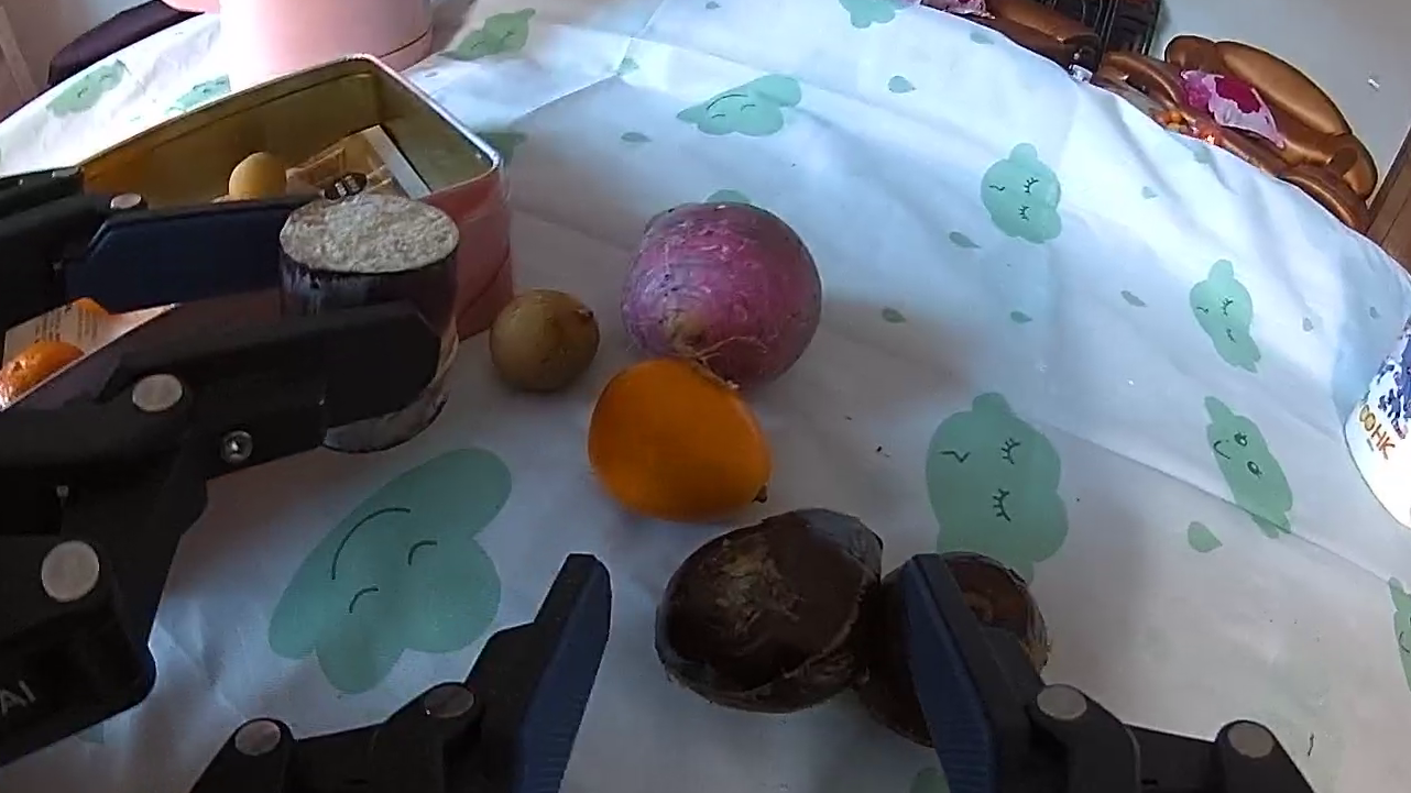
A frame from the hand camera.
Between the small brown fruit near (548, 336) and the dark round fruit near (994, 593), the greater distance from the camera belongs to the small brown fruit.
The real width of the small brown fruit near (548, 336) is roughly 3cm.
